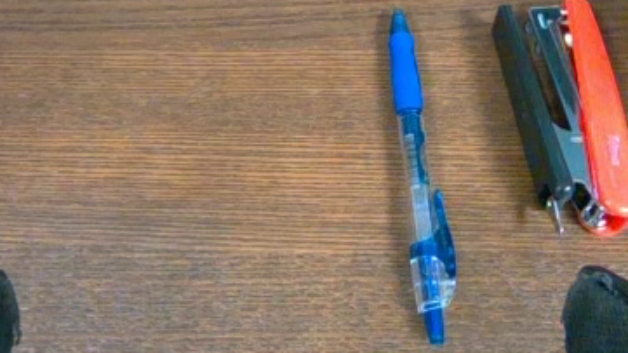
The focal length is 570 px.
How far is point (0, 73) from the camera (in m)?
0.262
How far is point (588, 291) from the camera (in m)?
0.089
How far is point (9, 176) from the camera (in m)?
0.232
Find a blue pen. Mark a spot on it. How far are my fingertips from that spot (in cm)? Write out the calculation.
Where the fingertips would meet: at (291, 295), depth ~ 9.5 cm
Blue pen: at (432, 244), depth ~ 20.0 cm
Ahead = object depth - fingertip depth = 20.0 - 9.5 = 10.5 cm
Right of the fingertips ~ 4.9 cm
Down from the fingertips ~ 1.9 cm
Straight-line distance = sqrt(ahead**2 + right**2 + down**2) = sqrt(10.5**2 + 4.9**2 + 1.9**2) = 11.7 cm
